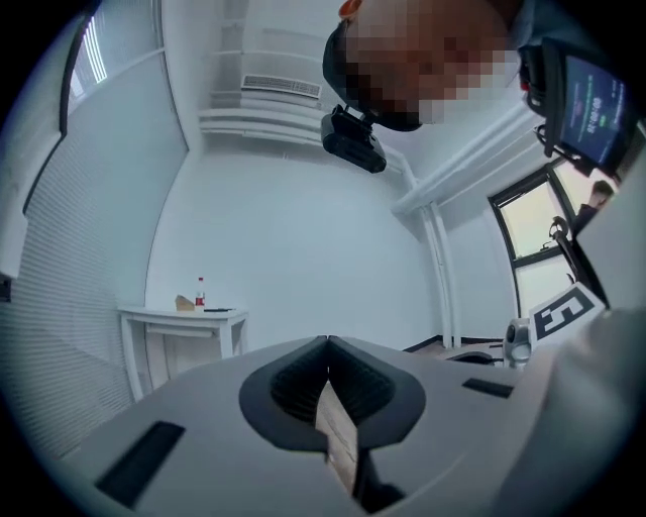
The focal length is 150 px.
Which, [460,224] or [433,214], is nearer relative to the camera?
[460,224]

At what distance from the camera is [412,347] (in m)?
1.632

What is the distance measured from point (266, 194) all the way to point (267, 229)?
1.464ft

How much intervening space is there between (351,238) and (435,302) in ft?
5.257

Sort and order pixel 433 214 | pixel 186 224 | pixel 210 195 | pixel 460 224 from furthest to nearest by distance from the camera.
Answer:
pixel 433 214
pixel 460 224
pixel 210 195
pixel 186 224

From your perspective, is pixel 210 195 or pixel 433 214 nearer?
pixel 210 195

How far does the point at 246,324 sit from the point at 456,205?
9.240ft

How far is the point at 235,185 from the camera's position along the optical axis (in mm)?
1483

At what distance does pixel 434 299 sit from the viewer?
6.432ft

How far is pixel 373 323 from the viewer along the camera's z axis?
157.0 cm

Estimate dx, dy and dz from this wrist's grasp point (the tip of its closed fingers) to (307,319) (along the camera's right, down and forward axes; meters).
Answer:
(-0.186, 0.519, 1.269)

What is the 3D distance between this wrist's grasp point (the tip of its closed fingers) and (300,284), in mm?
1374

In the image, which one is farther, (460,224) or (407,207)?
(407,207)

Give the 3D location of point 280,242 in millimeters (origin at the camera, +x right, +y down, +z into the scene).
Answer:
(-462, -162, 1488)

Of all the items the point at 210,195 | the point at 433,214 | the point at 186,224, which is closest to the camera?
the point at 186,224

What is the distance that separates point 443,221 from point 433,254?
0.536m

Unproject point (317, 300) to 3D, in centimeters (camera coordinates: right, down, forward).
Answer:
(-8.6, 40.4, 145.7)

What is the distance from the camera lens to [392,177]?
93.91 inches

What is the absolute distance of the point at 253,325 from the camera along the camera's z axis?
1.215 m

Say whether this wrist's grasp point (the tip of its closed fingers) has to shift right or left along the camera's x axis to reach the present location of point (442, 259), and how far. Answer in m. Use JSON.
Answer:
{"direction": "right", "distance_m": 1.533}

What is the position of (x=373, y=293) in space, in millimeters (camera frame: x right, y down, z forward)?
(541, 390, 1668)

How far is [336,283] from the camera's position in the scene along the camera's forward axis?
1565mm

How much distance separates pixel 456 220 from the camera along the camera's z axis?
65.12 inches

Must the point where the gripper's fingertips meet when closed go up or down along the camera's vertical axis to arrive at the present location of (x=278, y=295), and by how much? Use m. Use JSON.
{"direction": "down", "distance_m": 0.282}

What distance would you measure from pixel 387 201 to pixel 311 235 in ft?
4.439

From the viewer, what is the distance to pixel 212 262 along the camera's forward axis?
1.221 metres

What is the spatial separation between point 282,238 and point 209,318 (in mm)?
1006
